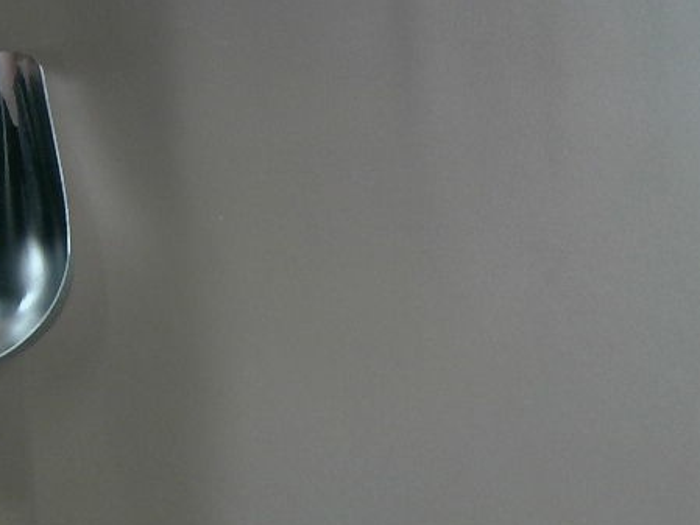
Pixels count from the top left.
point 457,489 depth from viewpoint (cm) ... 35.7
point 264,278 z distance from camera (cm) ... 34.9
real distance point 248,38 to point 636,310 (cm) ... 22.9
